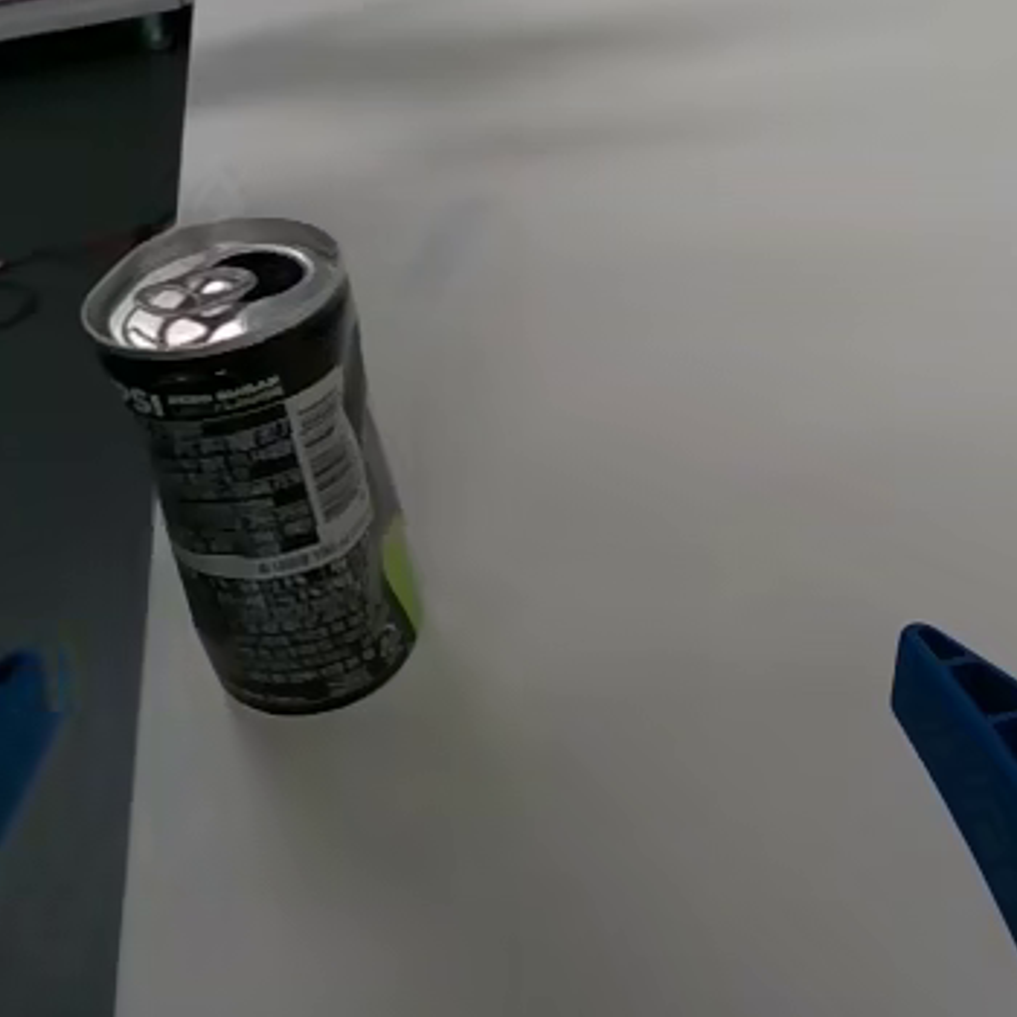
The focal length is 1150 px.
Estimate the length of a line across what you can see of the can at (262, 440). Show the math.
Actual size ≈ 11.2 cm
Edges: (191, 226), (351, 705)
Apparent size = √((351 - 191)² + (705 - 226)²) = 505 px
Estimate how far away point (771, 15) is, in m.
0.62
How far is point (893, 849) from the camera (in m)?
0.22
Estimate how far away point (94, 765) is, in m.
1.27
